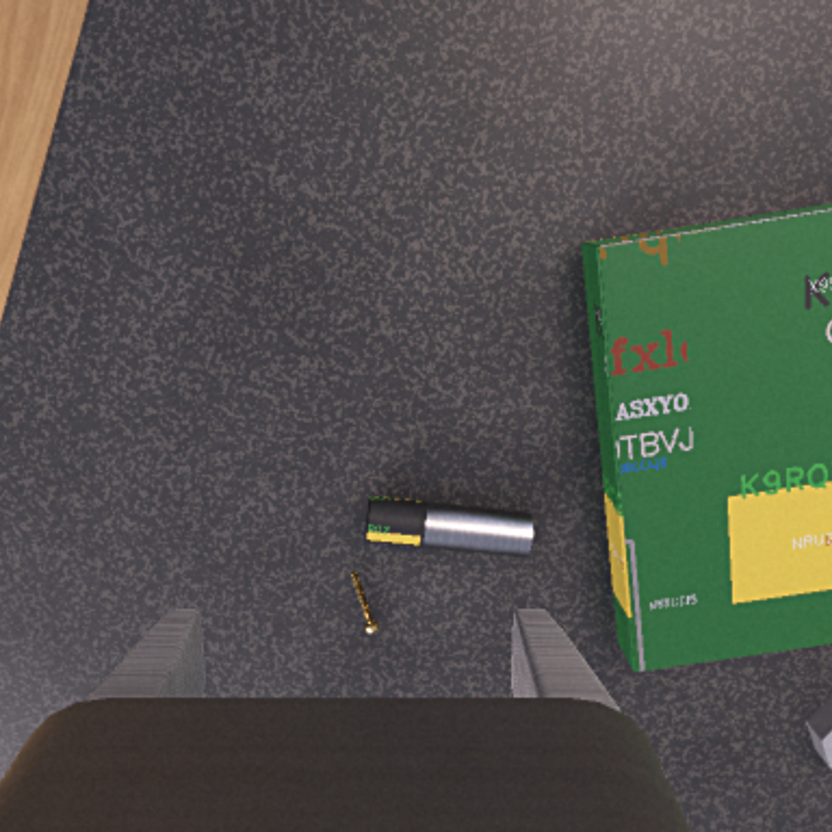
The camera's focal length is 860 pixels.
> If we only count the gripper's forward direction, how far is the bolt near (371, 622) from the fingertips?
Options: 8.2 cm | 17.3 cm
17.3 cm
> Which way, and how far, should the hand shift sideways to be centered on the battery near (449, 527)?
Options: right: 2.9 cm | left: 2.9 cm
right: 2.9 cm
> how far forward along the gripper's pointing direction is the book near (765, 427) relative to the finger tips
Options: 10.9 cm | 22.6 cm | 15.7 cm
15.7 cm
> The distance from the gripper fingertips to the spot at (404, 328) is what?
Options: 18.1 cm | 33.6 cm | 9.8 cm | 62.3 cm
18.1 cm
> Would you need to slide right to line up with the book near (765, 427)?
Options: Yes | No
Yes
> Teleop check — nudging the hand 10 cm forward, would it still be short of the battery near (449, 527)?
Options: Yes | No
Yes
